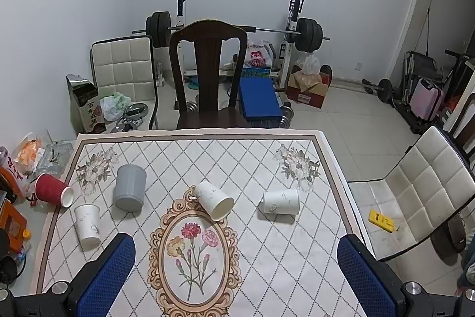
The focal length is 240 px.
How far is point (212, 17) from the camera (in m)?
2.033
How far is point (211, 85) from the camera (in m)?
1.354
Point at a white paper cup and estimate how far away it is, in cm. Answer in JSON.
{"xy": [216, 203], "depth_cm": 57.0}
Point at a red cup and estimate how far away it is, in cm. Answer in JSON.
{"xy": [50, 190], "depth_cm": 54.2}
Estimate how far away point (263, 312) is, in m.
0.464
